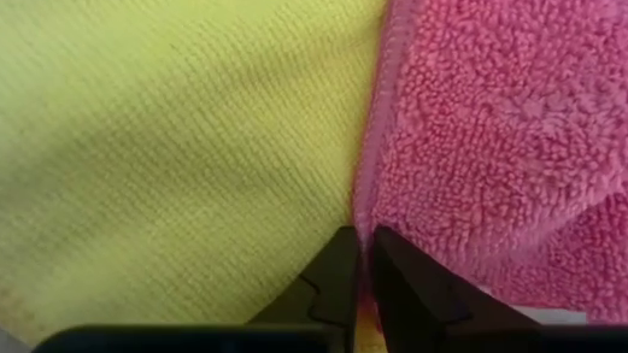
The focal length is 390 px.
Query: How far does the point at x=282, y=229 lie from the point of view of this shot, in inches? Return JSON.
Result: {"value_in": 3.6}
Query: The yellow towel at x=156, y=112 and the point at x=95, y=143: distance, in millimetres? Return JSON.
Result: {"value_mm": 13}
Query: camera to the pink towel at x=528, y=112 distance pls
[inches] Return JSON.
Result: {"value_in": 3.9}
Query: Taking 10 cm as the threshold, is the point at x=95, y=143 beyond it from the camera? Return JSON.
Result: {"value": false}
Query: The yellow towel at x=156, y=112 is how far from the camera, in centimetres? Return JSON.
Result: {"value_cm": 8.3}
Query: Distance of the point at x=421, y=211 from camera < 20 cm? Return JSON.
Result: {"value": true}
